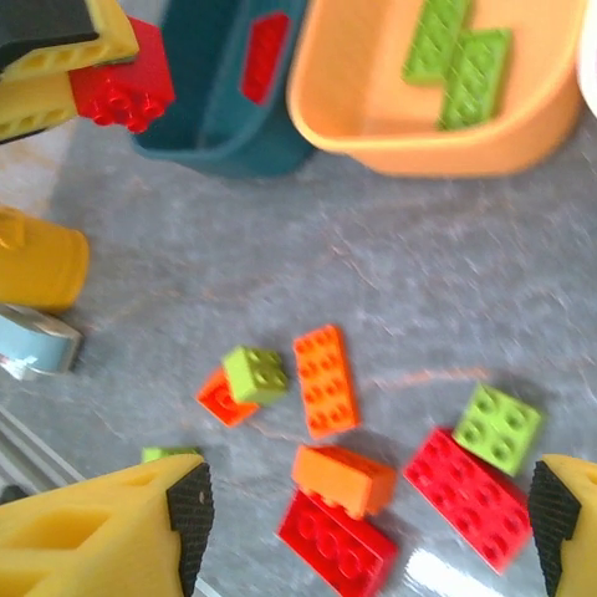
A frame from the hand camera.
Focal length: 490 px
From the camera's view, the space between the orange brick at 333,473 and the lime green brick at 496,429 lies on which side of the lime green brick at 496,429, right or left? Left
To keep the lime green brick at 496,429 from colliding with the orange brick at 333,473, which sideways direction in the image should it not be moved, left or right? Left
